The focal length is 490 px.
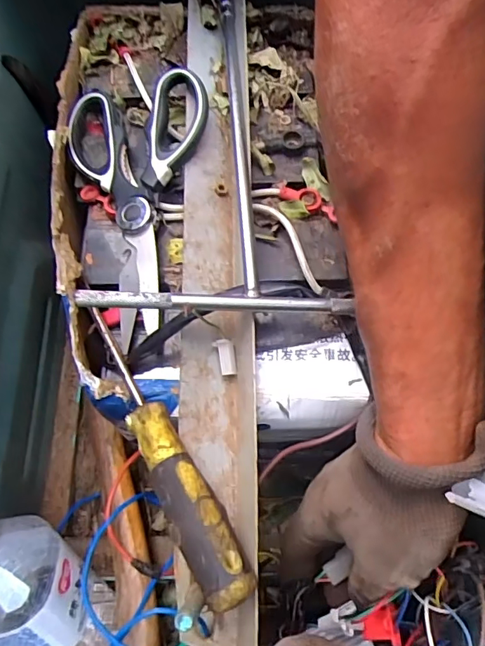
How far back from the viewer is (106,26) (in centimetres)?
38.1

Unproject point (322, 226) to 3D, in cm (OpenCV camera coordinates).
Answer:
(5.3, -6.4, 32.3)

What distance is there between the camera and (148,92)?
36.4 cm

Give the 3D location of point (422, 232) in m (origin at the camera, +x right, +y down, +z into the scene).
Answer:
(0.074, -0.037, 0.202)

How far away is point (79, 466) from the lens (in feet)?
1.420

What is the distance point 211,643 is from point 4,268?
26.7 cm

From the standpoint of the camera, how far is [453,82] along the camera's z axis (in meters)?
0.179

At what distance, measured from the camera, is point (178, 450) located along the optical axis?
242 millimetres

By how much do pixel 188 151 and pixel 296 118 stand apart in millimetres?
95

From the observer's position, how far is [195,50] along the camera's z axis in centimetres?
34.8

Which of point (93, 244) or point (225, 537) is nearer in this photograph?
point (225, 537)

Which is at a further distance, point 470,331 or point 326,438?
point 326,438

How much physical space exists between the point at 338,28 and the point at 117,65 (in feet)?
0.802

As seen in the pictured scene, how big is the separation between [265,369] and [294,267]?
0.234ft

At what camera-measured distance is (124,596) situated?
339 millimetres

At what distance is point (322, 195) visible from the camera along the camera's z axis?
33.4cm

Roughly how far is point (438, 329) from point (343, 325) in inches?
2.74

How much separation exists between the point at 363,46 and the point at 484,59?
0.145 ft

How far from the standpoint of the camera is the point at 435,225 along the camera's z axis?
7.94 inches

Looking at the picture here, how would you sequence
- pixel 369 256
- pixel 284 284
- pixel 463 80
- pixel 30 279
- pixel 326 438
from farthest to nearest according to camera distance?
pixel 30 279 > pixel 284 284 > pixel 326 438 > pixel 369 256 > pixel 463 80

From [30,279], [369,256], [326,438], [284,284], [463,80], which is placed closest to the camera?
[463,80]

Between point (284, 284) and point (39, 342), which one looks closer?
point (284, 284)

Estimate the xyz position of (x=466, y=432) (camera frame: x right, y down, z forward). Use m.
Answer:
(0.104, 0.051, 0.228)
